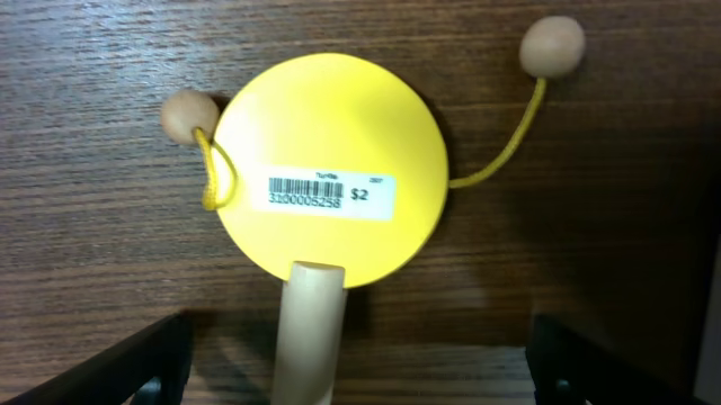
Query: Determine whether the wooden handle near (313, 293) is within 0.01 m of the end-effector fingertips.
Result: no
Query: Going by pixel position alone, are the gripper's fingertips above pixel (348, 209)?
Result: No.
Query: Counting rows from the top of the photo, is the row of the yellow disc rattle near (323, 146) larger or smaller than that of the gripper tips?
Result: The row number is smaller for the yellow disc rattle near (323, 146).
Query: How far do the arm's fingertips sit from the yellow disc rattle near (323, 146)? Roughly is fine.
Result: About 2 in straight-line.
